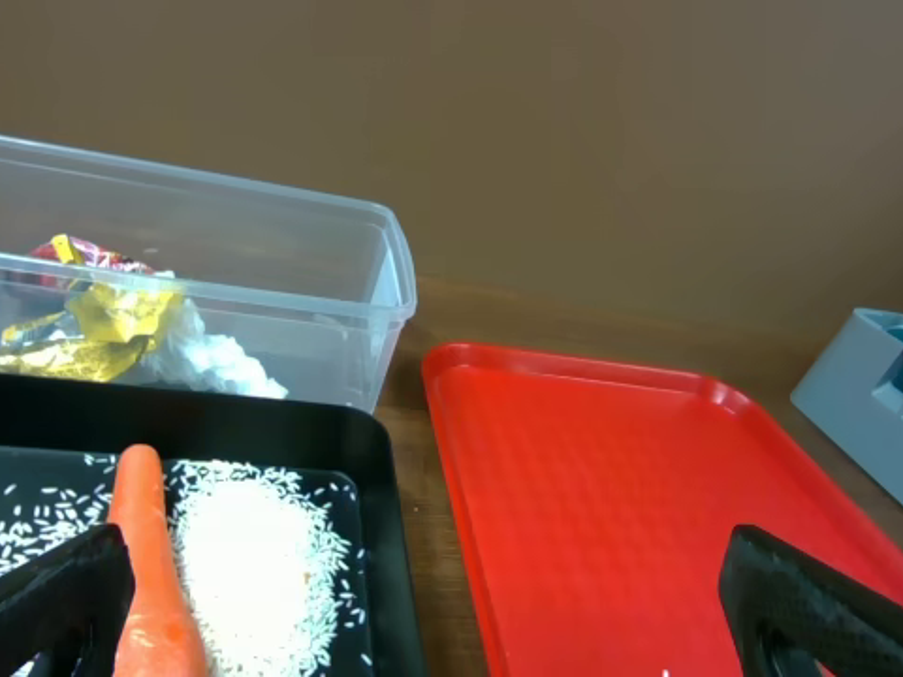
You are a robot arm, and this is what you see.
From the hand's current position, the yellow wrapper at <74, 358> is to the left.
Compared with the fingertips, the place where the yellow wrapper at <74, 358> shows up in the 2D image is higher.
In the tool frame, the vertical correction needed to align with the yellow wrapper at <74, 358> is 8 cm down.
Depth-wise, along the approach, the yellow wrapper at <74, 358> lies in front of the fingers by 22 cm.
